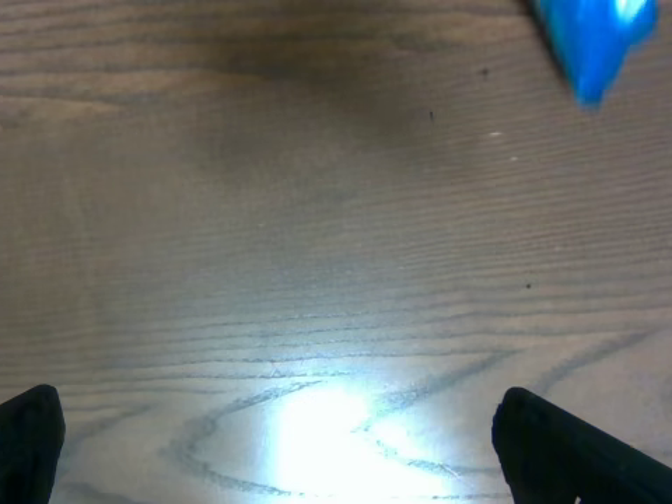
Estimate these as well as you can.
Operator: How do I reposition the tool tip sideways and up or down so it's aimed at the blue packet? In cm, please.
Robot: To aim the arm at the blue packet, jog it 17.1 centimeters right and 7.4 centimeters up.
Operator: How far past the fingertips, in the pointing direction, is the blue packet? In cm, please.
Robot: Depth-wise, along the approach, the blue packet lies in front of the fingers by 19.6 centimeters.
